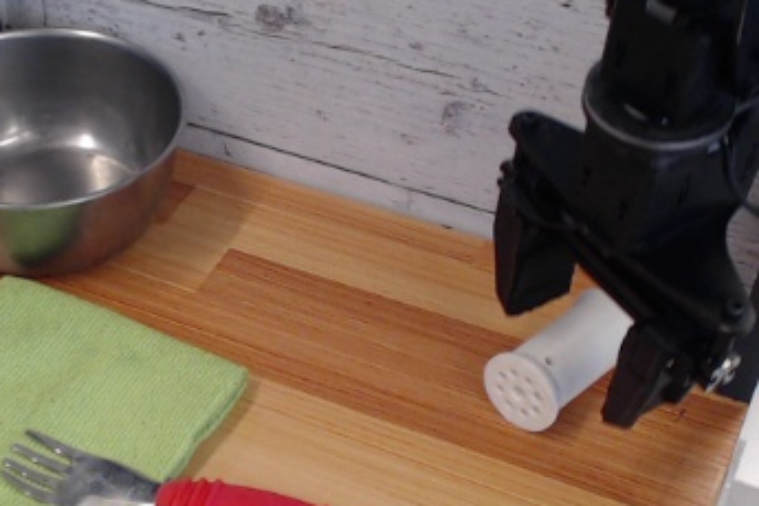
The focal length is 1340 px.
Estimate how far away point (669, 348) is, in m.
0.382
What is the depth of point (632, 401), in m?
0.408
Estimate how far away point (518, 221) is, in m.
0.422
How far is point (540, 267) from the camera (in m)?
0.444
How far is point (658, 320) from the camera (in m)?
0.392
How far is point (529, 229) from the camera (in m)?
0.424
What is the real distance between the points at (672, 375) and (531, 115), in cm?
9.3
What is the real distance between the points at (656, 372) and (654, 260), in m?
0.033
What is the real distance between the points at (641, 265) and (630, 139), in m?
0.045
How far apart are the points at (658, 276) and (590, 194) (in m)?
0.031
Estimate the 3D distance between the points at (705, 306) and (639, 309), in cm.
3.1
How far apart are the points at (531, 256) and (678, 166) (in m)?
0.080
